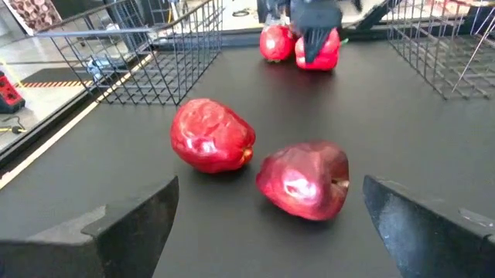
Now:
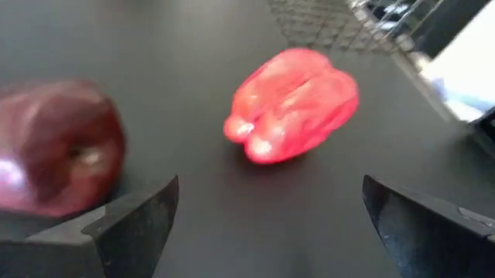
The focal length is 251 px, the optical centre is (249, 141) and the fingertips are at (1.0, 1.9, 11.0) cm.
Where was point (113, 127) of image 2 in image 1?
[347, 168]
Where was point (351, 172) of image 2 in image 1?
out of view
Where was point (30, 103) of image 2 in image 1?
[316, 154]
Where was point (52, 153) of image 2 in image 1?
[328, 180]
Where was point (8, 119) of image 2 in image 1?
[307, 161]
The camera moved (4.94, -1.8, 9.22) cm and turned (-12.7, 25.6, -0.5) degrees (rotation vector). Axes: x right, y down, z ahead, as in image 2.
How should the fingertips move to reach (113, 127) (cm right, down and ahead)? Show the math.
Match in image 1: (347, 168)
Lens distortion: small
Without the rotation = (347, 168) rotated by (12.7, -25.6, 0.5) degrees = (230, 112)
Parallax in x = 230 - 113 = 117 px
Pixels from centre = 230 - 249 = -19 px
Depth = (focal length × move right - pixels from centre × move ahead) / parallax = (251 × 4.94 - (-19) × 9.22) / 117 = (1239.94 - (-175.18)) / 117 = 1415.12 / 117 = 12.1 cm
Right of the camera = (x - centre x) × depth / focal length = (113 - 249) × 12.1 / 251 = -6.6 cm
Down from the camera = (y - centre y) × depth / focal length = (127 - 141) × 12.1 / 251 = -0.7 cm
From the fingertips = (right, down, depth) - fingertips = (-6.6, -0.7, 12.1) - (1.0, 1.9, 11.0) = (-7.6, -2.6, 1.1) cm
Would the fingertips close on that exact spot? no
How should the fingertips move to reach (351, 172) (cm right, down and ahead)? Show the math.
Match in image 1: out of view, so can't triangulate
Depth by eye ≈ 19.6 cm
Right of the camera = (x - centre x) × depth / focal length = (351 - 249) × 19.6 / 251 = 8.0 cm
Down from the camera = (y - centre y) × depth / focal length = (172 - 141) × 19.6 / 251 = 2.4 cm
From the fingertips = (right, down, depth) - fingertips = (8.0, 2.4, 19.6) - (1.0, 1.9, 11.0) = (7.0, 0.5, 8.6) cm
Would the fingertips close on that exact spot? no
